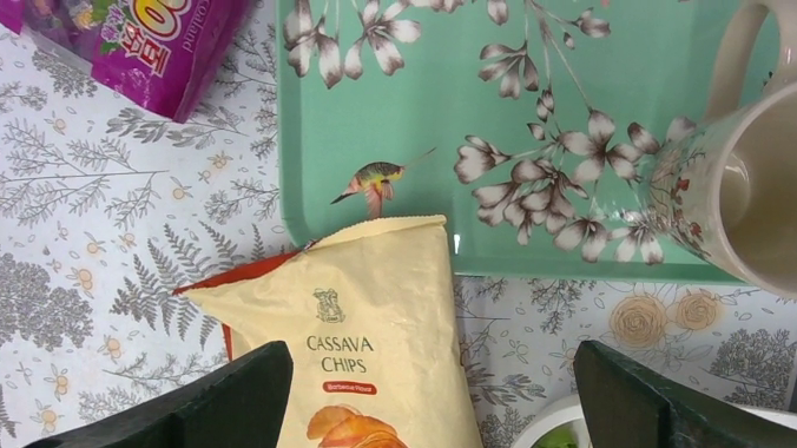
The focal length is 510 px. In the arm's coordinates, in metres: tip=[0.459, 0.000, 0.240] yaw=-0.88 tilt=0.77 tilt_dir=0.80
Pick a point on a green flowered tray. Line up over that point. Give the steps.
Green flowered tray: at (542, 89)
Going straight down, the gripper lands at: (468, 279)
Error right in the picture ≈ 0.050 m
Error up in the picture ≈ 0.130 m
Picture right, in the arm's axes = (cos(yaw), sin(yaw)) = (cos(-0.88), sin(-0.88)) = (0.637, -0.771)
Picture up, in the arm's axes = (-sin(yaw), cos(yaw)) = (0.771, 0.637)
Move = error right × picture right + error up × picture up = 0.050 × (0.637, -0.771) + 0.130 × (0.771, 0.637) = (0.132, 0.044) m
Target = tip + move = (0.459, 0.000) + (0.132, 0.044) = (0.591, 0.044) m
Length of the move = √(0.132² + 0.044²) = 0.139 m
Lined up to begin with (within 0.02 m)? 0.139 ≥ 0.02, so no
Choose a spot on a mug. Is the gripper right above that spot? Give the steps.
Mug: at (785, 191)
Going straight down, the gripper lands at: (468, 279)
Error right in the picture ≈ 0.187 m
Error up in the picture ≈ 0.057 m
Picture right, in the arm's axes = (cos(yaw), sin(yaw)) = (cos(-0.88), sin(-0.88)) = (0.637, -0.771)
Picture up, in the arm's axes = (-sin(yaw), cos(yaw)) = (0.771, 0.637)
Move = error right × picture right + error up × picture up = 0.187 × (0.637, -0.771) + 0.057 × (0.771, 0.637) = (0.163, -0.108) m
Target = tip + move = (0.459, 0.000) + (0.163, -0.108) = (0.622, -0.108) m
Length of the move = √(0.163² + (-0.108)²) = 0.196 m
Lined up (within 0.02 m)? 0.196 ≥ 0.02, so no
